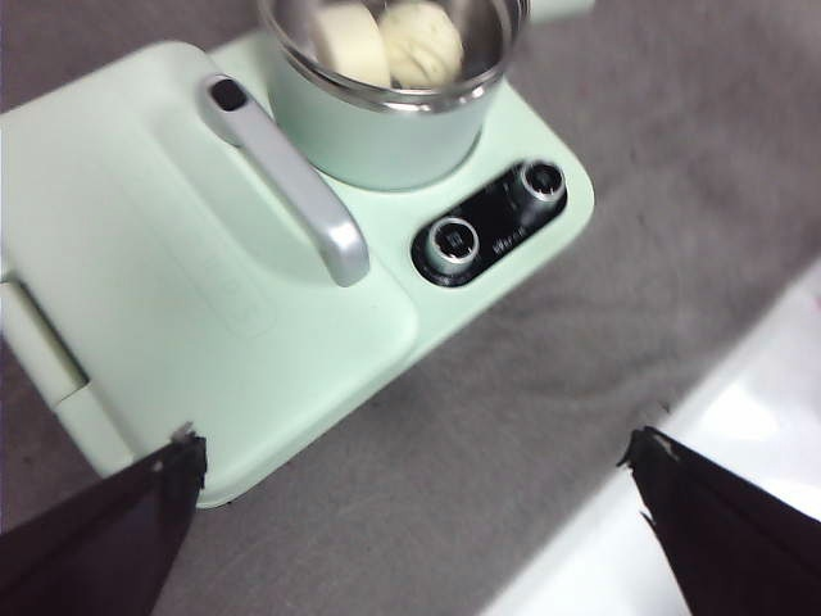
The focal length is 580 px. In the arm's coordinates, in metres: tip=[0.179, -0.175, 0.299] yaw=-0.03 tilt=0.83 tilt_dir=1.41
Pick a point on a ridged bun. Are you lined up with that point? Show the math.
Ridged bun: pixel (422, 40)
Spot straight below the gripper: (360, 549)
Error right in the image: about 0.019 m
Error up in the image: about 0.284 m
Image right, in the arm's axes = (cos(yaw), sin(yaw)) = (cos(-0.03), sin(-0.03)) = (1.000, -0.030)
Image up, in the arm's axes = (-sin(yaw), cos(yaw)) = (0.030, 1.000)
Move = error right * image right + error up * image up = 0.019 * (1.000, -0.030) + 0.284 * (0.030, 1.000) = (0.028, 0.283) m
Goal = tip + move = (0.179, -0.175) + (0.028, 0.283) = (0.207, 0.108) m
Length of the move = sqrt(0.028^2 + 0.283^2) = 0.284 m
Lined up (within 0.02 m)? 0.284 >= 0.02, so no
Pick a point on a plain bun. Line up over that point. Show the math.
Plain bun: pixel (348, 37)
Spot straight below the gripper: (360, 549)
Error right in the image: about -0.026 m
Error up in the image: about 0.271 m
Image right, in the arm's axes = (cos(yaw), sin(yaw)) = (cos(-0.03), sin(-0.03)) = (1.000, -0.030)
Image up, in the arm's axes = (-sin(yaw), cos(yaw)) = (0.030, 1.000)
Move = error right * image right + error up * image up = -0.026 * (1.000, -0.030) + 0.271 * (0.030, 1.000) = (-0.018, 0.272) m
Goal = tip + move = (0.179, -0.175) + (-0.018, 0.272) = (0.161, 0.097) m
Length of the move = sqrt((-0.018)^2 + 0.272^2) = 0.273 m
Lined up before moving (within 0.02 m)? 0.273 >= 0.02, so no
